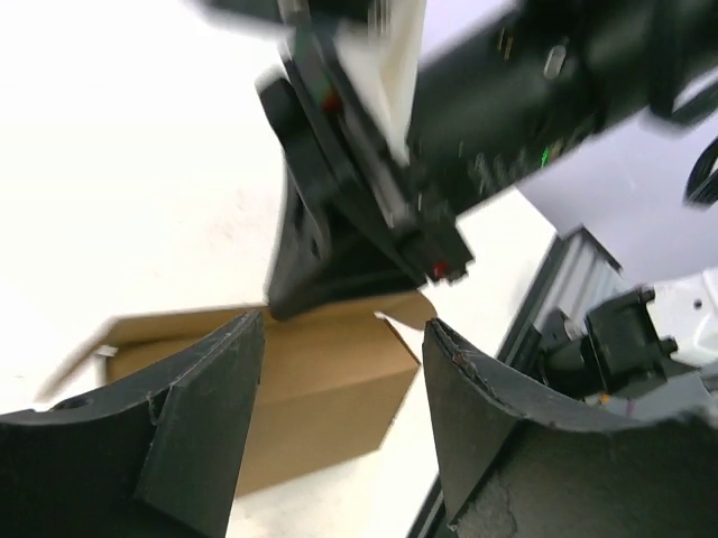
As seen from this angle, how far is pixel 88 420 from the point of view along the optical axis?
0.058m

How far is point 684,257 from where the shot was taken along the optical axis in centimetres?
63.7

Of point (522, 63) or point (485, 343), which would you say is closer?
point (522, 63)

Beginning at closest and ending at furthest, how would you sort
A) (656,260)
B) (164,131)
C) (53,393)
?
(53,393)
(164,131)
(656,260)

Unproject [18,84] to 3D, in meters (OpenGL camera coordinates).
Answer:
(-0.279, 0.156, -0.360)

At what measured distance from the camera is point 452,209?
154mm

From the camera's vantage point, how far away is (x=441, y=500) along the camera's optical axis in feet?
1.190

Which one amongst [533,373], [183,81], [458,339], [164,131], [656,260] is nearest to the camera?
[458,339]

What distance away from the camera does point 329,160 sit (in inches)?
5.09

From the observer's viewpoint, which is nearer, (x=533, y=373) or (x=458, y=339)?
(x=458, y=339)

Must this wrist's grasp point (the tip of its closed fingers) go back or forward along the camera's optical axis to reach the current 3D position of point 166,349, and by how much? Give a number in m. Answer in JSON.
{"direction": "forward", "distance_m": 0.081}

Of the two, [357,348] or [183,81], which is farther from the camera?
[183,81]

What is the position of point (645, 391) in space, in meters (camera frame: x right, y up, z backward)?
(0.274, -0.112, -0.414)

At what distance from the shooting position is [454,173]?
14.3 cm

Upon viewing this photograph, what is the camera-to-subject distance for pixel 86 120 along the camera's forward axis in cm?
37.5

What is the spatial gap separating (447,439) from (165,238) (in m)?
0.315

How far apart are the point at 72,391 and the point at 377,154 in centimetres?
26.6

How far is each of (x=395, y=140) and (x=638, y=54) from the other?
0.082 meters

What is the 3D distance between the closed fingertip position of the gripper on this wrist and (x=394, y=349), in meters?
0.140

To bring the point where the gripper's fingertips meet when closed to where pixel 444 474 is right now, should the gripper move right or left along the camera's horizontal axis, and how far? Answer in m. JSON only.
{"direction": "right", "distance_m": 0.027}

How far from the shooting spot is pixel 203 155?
16.43 inches

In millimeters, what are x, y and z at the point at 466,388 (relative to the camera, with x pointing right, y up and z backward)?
(22, -23, -89)

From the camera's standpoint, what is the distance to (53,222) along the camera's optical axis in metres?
0.321

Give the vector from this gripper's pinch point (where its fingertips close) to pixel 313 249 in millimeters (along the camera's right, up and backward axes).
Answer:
(-12, 27, -22)

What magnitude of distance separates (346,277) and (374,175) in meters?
0.064

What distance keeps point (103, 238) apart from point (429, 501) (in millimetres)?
331

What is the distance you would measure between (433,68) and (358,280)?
0.085 m
